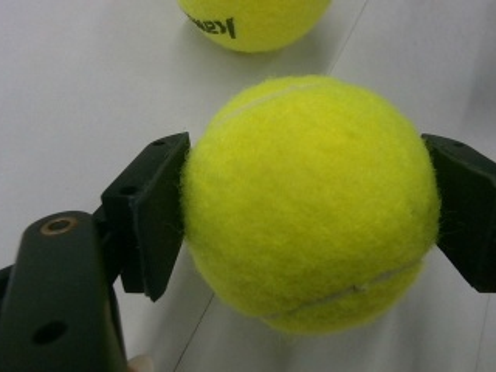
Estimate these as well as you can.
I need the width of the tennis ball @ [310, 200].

0.051 metres

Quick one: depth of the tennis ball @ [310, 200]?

0.058 metres

